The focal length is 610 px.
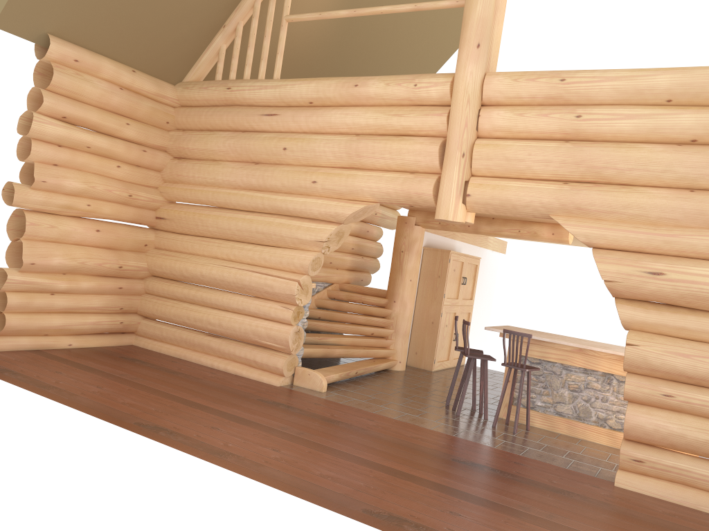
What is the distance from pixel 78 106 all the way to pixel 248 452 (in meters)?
5.81

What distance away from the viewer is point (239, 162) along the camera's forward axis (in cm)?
964

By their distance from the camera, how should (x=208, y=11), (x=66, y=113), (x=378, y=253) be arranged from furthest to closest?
(x=378, y=253) → (x=208, y=11) → (x=66, y=113)

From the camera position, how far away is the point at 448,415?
8.47 m

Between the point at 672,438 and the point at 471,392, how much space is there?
441 cm

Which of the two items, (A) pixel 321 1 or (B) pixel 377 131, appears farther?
(A) pixel 321 1

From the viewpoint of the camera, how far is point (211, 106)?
10.1 meters

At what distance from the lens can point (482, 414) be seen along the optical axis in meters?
8.86

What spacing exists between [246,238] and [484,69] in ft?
13.9

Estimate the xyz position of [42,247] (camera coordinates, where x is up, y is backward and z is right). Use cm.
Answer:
(25, -866, -440)

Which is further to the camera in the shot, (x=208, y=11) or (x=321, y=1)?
(x=321, y=1)

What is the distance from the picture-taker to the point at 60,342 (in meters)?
9.10

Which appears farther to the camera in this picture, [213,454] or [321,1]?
[321,1]

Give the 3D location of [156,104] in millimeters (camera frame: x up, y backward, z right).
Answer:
(2622, -9959, -3217)

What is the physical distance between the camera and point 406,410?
843 centimetres

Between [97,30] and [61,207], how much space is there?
2.58 metres

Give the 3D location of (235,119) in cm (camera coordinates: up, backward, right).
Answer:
(228, -959, -187)

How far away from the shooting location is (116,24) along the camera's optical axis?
8831 millimetres

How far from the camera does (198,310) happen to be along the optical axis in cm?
968

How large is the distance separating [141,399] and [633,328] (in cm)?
554

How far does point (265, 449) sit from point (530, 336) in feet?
12.5

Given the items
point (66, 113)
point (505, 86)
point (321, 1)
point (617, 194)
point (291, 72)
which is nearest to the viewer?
point (617, 194)

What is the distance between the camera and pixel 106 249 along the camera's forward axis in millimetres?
9659
